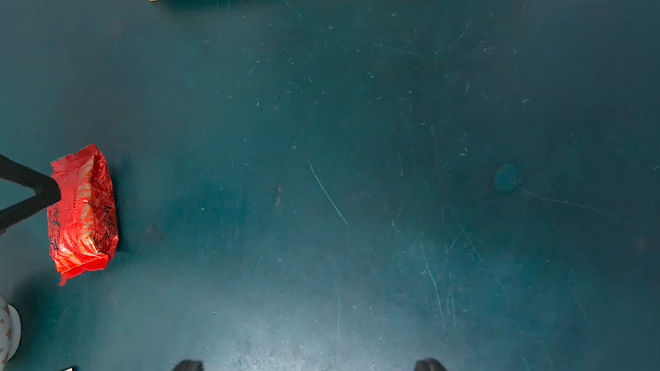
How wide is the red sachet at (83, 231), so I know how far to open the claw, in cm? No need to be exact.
5 centimetres, roughly.
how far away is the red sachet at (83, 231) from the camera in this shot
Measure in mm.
Around 266 millimetres.
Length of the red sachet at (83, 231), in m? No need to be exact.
It's 0.09 metres long.
